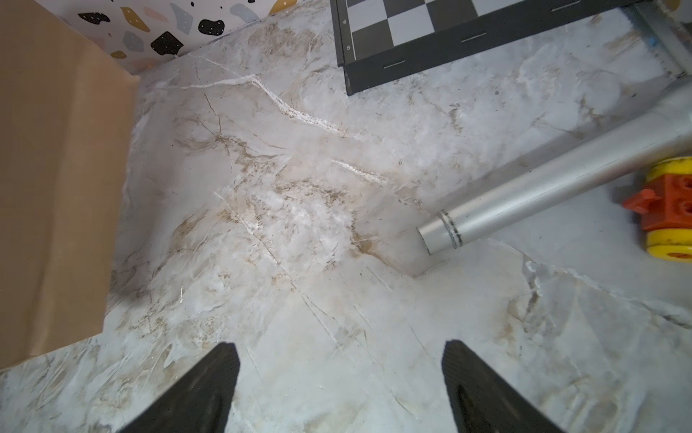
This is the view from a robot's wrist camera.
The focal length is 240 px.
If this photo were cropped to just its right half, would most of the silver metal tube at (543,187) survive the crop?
Yes.

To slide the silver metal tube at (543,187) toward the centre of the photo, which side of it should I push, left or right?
Right.

